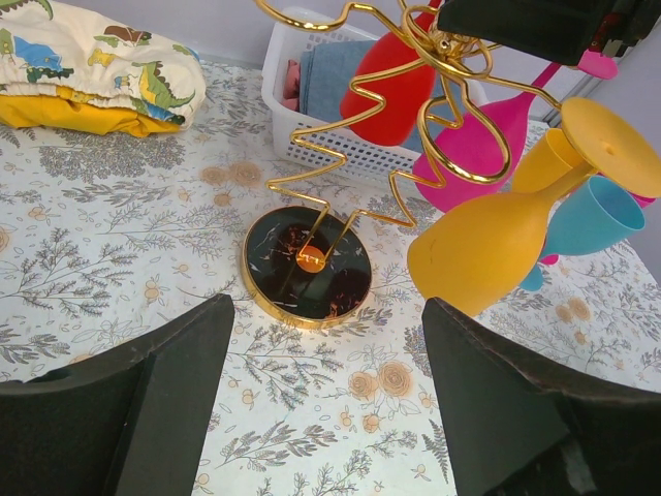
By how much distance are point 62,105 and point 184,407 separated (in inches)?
18.57

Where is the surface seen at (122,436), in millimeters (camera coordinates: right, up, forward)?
(-38, -33, 72)

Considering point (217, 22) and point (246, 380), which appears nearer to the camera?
point (246, 380)

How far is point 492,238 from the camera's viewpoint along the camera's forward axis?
0.938 feet

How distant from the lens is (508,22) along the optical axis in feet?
0.703

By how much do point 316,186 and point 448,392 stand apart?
0.465 meters

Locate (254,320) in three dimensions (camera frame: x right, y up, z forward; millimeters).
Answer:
(-82, -71, 421)

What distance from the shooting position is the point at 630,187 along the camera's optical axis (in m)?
0.203

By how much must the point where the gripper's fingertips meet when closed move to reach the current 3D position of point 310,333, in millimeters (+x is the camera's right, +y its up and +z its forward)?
(-21, -68, 285)

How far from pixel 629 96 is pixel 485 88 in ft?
0.970

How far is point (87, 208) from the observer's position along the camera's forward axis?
0.422m

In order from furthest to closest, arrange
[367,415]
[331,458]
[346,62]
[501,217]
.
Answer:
[346,62] > [367,415] > [331,458] > [501,217]

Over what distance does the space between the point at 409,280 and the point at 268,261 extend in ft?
0.630

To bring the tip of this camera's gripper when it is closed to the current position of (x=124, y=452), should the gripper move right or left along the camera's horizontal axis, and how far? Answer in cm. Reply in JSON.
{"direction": "left", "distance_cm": 3.5}

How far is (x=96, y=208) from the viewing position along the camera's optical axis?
1.398ft

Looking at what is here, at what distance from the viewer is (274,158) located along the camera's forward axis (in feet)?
1.834

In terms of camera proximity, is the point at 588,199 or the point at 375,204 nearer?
the point at 588,199

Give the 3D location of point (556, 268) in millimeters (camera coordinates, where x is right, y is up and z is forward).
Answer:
(362, -24, 647)

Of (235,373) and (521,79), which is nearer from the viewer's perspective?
(235,373)

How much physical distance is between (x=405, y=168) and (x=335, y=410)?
0.321m

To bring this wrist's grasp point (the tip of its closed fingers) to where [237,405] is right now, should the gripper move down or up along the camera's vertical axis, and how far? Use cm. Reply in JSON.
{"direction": "down", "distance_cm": 12.2}

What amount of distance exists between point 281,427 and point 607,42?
0.369m

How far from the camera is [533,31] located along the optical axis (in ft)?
0.692

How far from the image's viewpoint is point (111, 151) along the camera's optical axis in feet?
1.545

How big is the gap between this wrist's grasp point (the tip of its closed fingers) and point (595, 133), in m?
0.185

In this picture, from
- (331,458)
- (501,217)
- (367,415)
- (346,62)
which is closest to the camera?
(501,217)

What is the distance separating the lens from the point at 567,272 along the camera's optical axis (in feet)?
2.139
